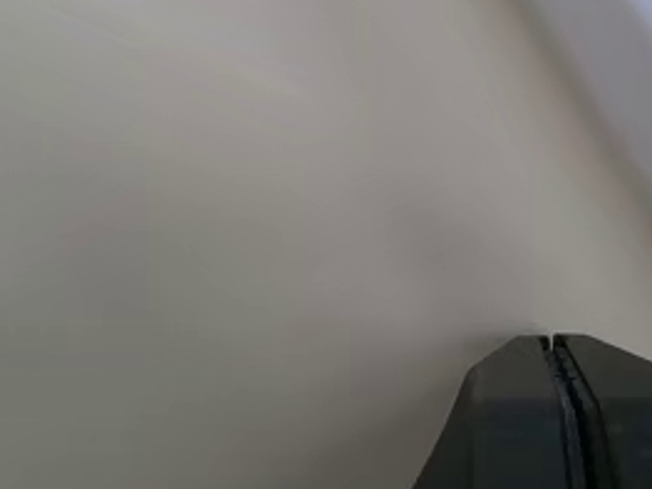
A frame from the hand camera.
Could you estimate how far the surface at (x=645, y=284) is from the camera?
=> 9.4 cm
From where this photo was taken, how far away is the surface at (x=583, y=232)?
=> 9.8 cm
So how far away from us is the surface at (x=415, y=125) in this picture?
=> 10.6 cm
How far does the camera sit from the surface at (x=635, y=242)?
=> 9.7 cm
What's the depth to the surface at (x=427, y=254)?
=> 10.1 cm
What's the camera depth reading for the surface at (x=625, y=110)?
=> 9.9 cm
